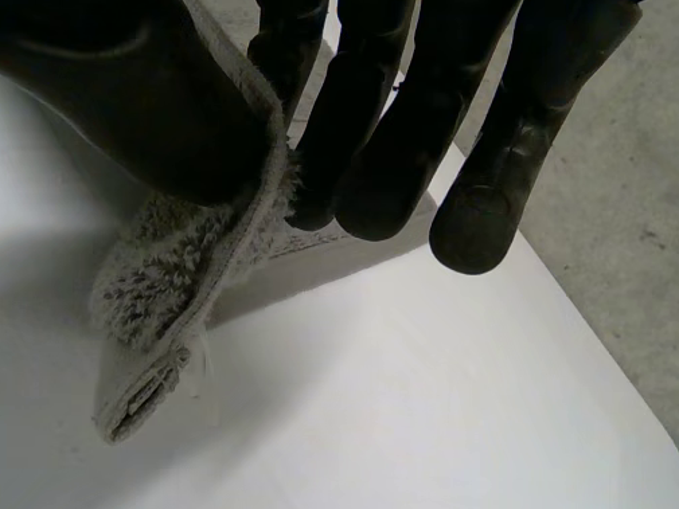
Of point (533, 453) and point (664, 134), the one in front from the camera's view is point (533, 453).
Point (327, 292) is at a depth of two hundred eighty-one millimetres.
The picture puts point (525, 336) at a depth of four hundred sixty-eight millimetres.
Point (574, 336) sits five hundred sixty-eight millimetres from the camera.
